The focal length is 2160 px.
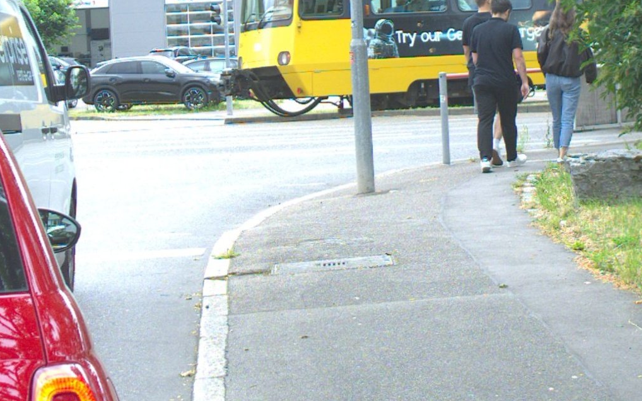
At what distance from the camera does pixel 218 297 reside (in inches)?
532

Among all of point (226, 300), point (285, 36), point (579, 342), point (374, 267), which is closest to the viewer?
point (579, 342)

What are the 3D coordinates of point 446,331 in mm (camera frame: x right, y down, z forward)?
(626, 650, 10824)

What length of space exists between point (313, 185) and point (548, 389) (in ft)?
43.9

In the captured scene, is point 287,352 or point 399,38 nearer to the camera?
point 287,352

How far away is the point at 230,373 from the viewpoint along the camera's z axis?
32.9 feet

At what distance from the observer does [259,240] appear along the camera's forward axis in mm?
16041

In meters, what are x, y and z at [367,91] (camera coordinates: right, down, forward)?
(0.79, -1.84, 36.91)

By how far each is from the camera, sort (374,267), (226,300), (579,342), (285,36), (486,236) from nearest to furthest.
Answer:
(579,342)
(226,300)
(374,267)
(486,236)
(285,36)

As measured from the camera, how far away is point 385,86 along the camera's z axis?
37042 mm

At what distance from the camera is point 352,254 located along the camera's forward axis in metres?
14.3

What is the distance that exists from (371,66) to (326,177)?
44.7ft

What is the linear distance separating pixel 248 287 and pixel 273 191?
8336 mm

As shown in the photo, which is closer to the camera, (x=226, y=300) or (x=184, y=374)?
(x=184, y=374)

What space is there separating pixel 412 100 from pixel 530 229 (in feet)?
73.1

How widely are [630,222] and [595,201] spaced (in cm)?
128

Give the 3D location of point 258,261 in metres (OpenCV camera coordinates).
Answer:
(-0.42, 0.41, 14.38)

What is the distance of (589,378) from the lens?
9376 millimetres

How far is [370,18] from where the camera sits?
36886 mm

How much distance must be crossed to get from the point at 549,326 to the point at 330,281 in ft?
8.71

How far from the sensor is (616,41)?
61.8ft

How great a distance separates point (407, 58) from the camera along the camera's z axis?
37.1 metres

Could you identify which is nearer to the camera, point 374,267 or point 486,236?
point 374,267
